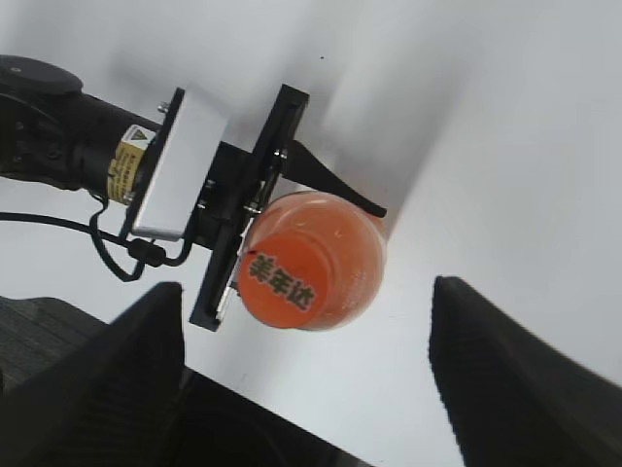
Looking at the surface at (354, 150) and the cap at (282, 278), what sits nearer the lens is the cap at (282, 278).
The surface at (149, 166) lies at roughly 8 inches from the camera.
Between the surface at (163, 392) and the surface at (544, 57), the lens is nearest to the surface at (163, 392).
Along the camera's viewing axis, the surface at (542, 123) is 14 inches out.
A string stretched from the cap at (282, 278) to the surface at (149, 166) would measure 4 inches.
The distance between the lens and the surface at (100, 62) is 16 inches.
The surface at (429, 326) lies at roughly 15 inches from the camera.
